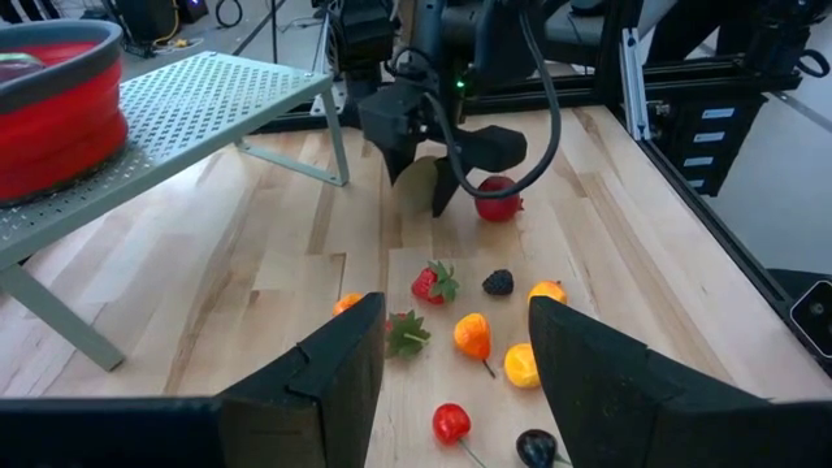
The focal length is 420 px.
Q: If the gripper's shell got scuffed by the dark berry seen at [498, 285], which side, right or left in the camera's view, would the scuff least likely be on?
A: left
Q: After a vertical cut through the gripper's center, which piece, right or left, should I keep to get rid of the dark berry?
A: left
